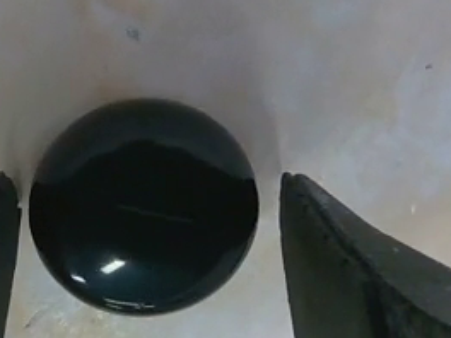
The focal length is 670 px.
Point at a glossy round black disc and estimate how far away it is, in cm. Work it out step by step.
Pixel: (144, 207)
Edge pixels: (29, 206), (257, 206)
Apparent span = 257 - 29 = 228 px
Physical span ~ 4.6 cm
Distance = focal length * physical span / apparent span = 670 * 4.6 / 228 = 13.5 cm
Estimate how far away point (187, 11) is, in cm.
14.4
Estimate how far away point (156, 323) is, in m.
0.17
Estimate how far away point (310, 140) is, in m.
0.16
